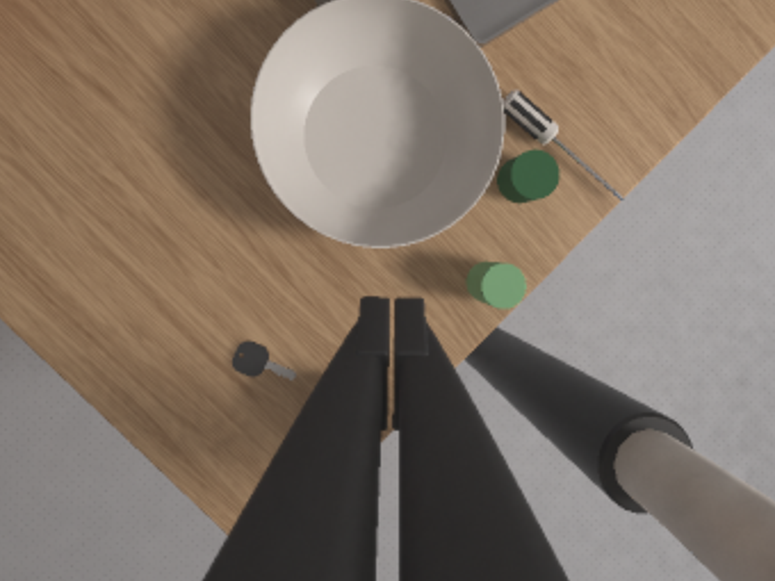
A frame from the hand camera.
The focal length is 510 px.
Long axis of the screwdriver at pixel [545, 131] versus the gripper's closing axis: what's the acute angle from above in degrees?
39°
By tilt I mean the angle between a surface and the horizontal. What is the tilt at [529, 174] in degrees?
0°
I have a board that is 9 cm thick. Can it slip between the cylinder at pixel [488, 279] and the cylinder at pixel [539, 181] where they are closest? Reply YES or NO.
NO
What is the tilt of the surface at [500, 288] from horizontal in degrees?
0°
